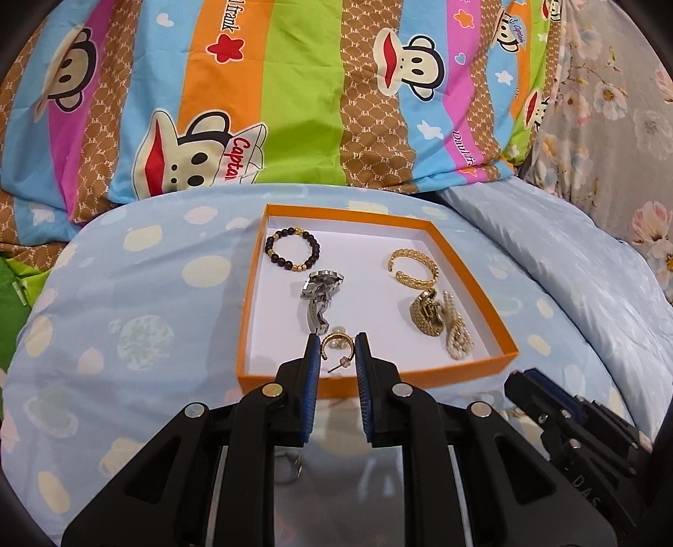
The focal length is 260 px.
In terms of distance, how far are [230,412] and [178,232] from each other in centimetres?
25.1

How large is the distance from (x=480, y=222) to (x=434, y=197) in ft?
0.391

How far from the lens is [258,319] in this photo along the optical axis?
7.53 inches

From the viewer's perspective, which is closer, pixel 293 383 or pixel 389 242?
pixel 293 383

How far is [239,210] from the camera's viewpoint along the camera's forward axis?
0.309 m

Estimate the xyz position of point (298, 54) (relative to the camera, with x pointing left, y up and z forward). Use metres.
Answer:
(0.069, 0.396, 0.338)

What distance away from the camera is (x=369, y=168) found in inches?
17.08

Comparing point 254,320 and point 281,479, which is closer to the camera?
point 281,479

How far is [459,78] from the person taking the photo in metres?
0.475

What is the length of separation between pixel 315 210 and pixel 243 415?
0.252 metres

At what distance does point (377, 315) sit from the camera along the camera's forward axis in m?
0.219

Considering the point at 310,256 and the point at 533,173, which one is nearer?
the point at 310,256

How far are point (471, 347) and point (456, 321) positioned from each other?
0.028 meters

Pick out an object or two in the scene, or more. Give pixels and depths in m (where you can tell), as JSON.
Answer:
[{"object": "orange tray", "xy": [399, 336], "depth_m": 0.203}, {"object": "silver watch", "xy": [320, 299], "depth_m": 0.211}, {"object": "striped monkey-print duvet", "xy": [274, 105], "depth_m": 0.346}, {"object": "gold cuff", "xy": [413, 267], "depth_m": 0.280}, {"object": "silver ring", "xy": [294, 471]}, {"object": "black bead bracelet", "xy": [292, 249]}]

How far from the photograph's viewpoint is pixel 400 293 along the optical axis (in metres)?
0.245

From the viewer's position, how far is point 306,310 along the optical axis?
0.682 ft

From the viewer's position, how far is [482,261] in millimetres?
326

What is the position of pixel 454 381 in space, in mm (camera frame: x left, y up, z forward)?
(-88, -81, 166)
